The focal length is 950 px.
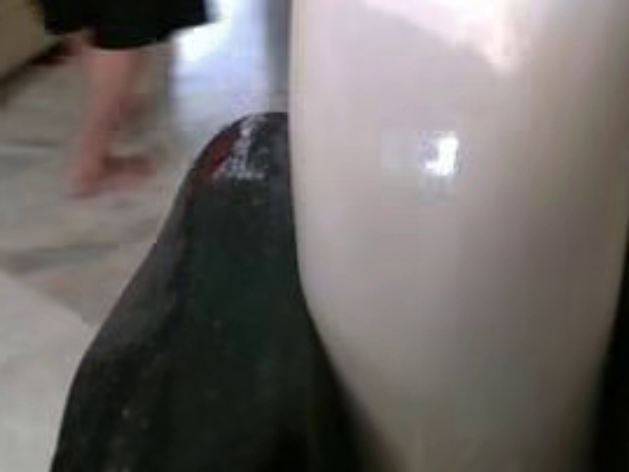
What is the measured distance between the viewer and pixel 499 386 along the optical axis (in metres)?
0.060

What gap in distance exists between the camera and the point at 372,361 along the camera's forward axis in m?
0.060

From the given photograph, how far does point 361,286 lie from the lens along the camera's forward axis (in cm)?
5.8

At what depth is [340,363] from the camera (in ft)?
0.200

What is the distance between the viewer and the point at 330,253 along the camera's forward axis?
5.8cm

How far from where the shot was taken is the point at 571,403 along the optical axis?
0.063 m

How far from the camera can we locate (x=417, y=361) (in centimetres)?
5.9

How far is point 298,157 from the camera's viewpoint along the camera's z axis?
0.059 meters

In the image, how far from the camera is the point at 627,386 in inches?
2.46
